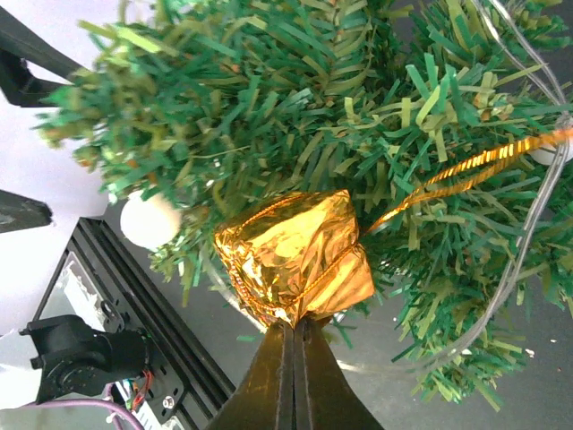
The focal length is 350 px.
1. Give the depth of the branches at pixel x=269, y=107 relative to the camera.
9.8 centimetres.
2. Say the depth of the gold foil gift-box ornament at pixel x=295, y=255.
8.9 centimetres.
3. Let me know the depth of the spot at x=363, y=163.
10.1 centimetres.
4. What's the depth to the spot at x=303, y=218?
9.0 centimetres.
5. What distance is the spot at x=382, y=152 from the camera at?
9.2 centimetres.
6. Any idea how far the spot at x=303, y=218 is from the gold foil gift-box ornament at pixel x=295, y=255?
1.0 centimetres.
